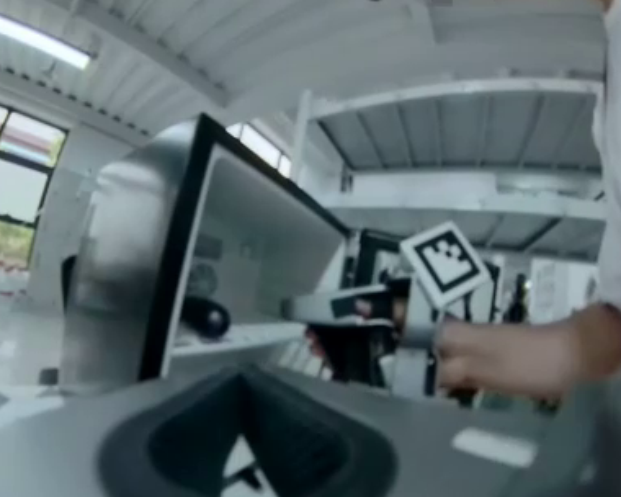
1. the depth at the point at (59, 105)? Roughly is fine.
Approximately 1.8 meters.
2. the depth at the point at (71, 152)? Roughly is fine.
Approximately 2.1 meters.
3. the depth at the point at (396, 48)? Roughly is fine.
Approximately 1.5 meters.
